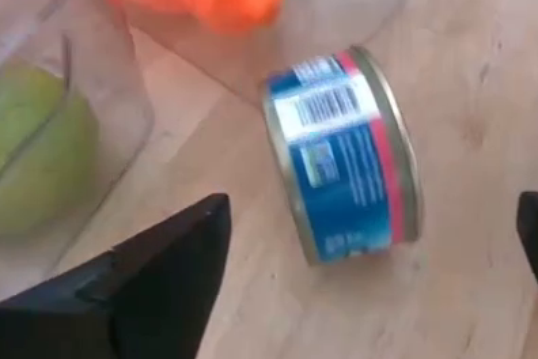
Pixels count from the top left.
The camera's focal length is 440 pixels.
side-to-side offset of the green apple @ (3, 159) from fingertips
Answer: 5.3 inches to the left, roughly.
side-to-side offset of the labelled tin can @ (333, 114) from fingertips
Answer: 0.4 inches to the left, roughly.
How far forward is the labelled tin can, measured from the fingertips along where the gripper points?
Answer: That'd be 2.1 inches.
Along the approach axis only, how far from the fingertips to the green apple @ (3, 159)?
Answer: The green apple @ (3, 159) is 2.1 inches ahead.
